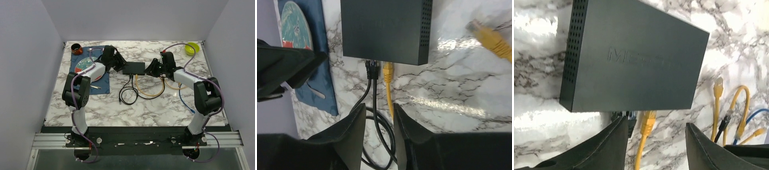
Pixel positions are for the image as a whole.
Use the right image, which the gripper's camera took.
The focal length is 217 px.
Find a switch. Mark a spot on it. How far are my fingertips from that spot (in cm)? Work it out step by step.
Where the fingertips would meet: pixel (656, 127), depth: about 14.9 cm
Switch: pixel (633, 58), depth: about 19.4 cm
Ahead = object depth - fingertip depth = 19.4 - 14.9 = 4.5 cm
Right of the fingertips: about -2.2 cm
Down from the fingertips: about -5.6 cm
Distance = sqrt(ahead^2 + right^2 + down^2) = sqrt(4.5^2 + (-2.2)^2 + (-5.6)^2) = 7.5 cm
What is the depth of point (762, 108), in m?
0.550
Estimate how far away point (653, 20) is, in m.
0.198
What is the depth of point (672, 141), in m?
0.319
